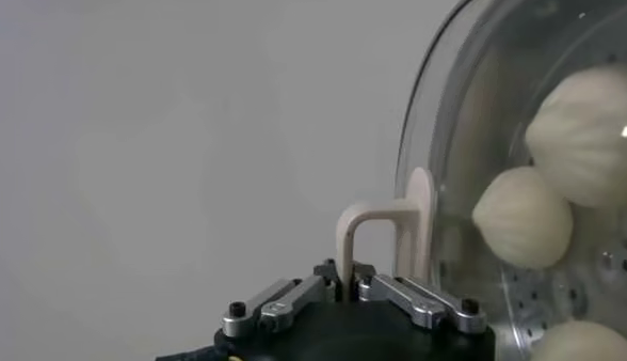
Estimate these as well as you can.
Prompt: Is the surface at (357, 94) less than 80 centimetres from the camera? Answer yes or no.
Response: Yes

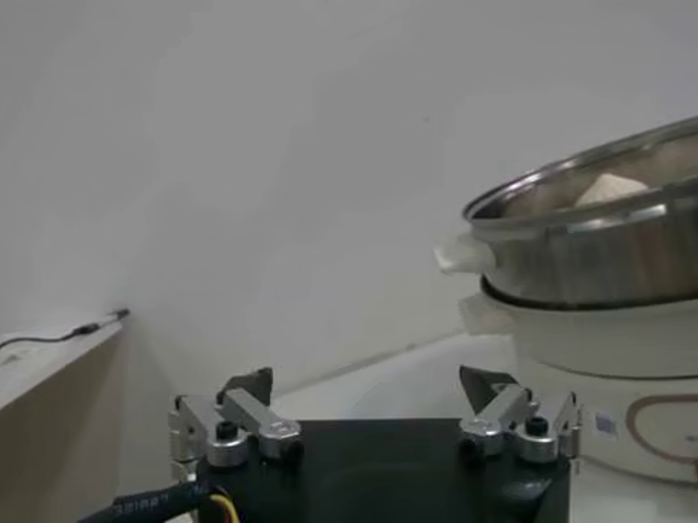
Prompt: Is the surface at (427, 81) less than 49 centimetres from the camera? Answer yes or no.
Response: No

